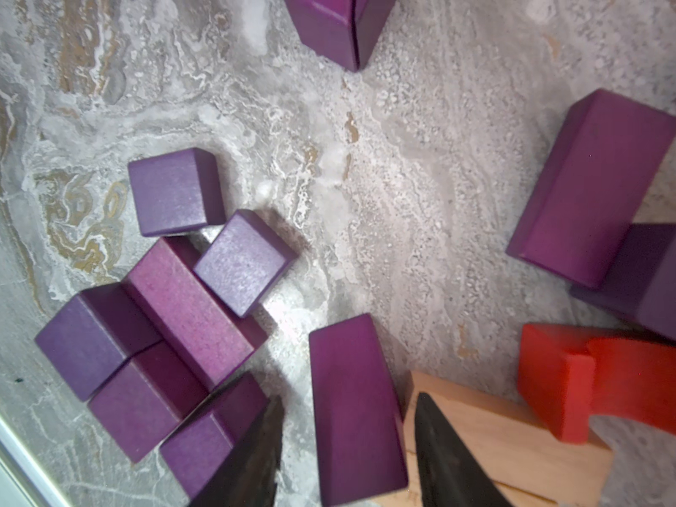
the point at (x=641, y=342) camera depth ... 99 mm
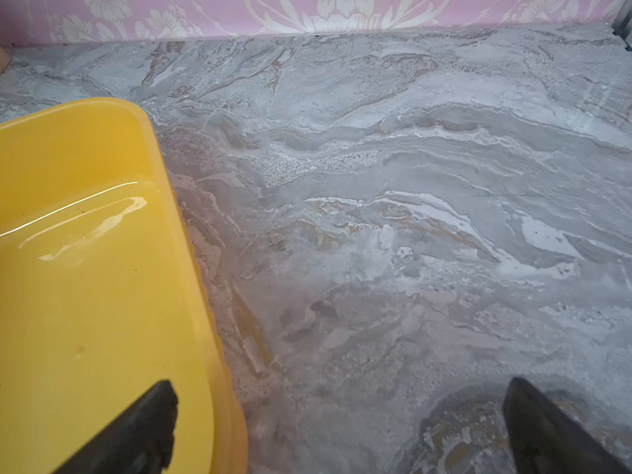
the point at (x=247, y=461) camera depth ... 161 mm
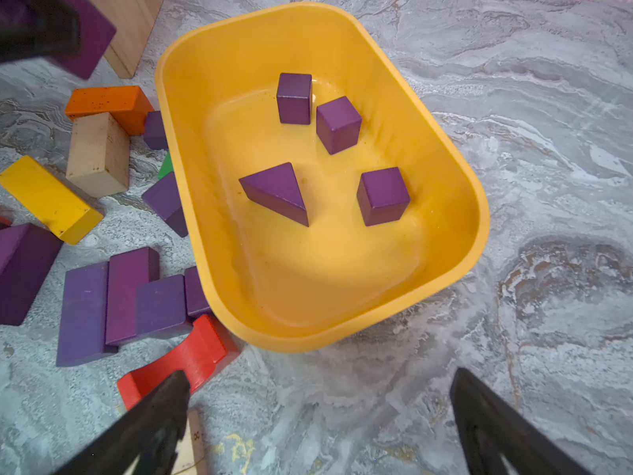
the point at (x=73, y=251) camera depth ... 212 mm
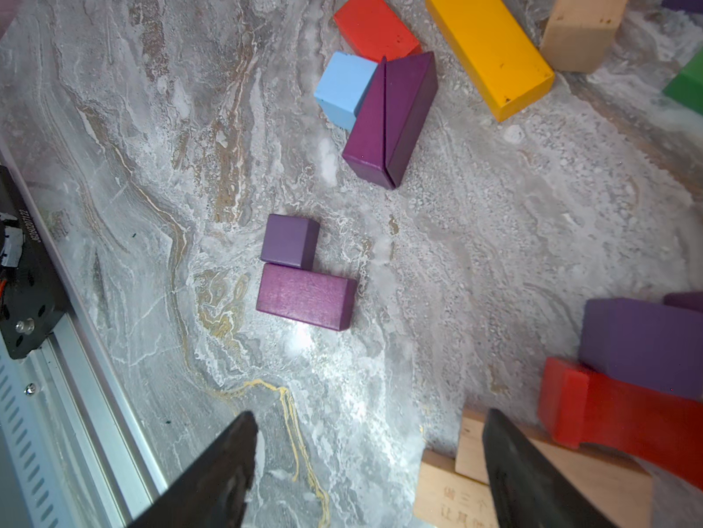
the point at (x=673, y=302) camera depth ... 124 mm
